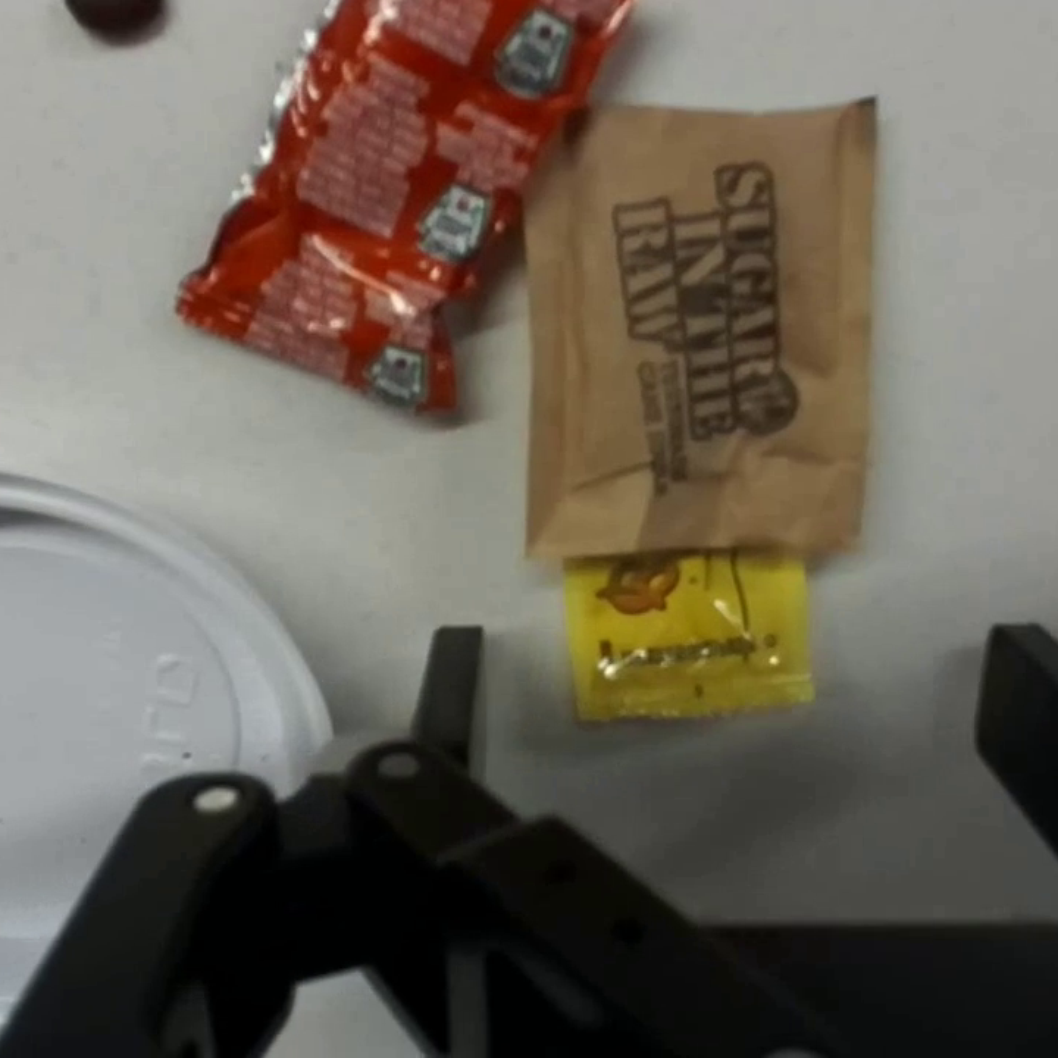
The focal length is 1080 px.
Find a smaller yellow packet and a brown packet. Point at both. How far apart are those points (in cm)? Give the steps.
Smaller yellow packet: at (686, 619), depth ≈ 16.0 cm
Brown packet: at (700, 215), depth ≈ 14.3 cm
Gap in the image plane ≈ 5.5 cm
Depth gap = 16.0 − 14.3 = 1.7 cm
Distance = √(gap in the image plane² + depth gap²) = √(5.5² + 1.7²) = 5.8 cm
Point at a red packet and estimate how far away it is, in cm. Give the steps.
Location: (432, 90)
Opposite edges: (274, 101), (520, 210)
Apparent size = √((520 − 274)² + (210 − 101)²) = 269 px
Actual size ≈ 3.4 cm
Distance from the camera = focal length × actual size / apparent size = 1080 × 3.4 / 269 = 13.7 cm
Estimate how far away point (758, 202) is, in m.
0.144
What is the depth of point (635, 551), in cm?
14.9
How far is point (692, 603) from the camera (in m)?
0.159
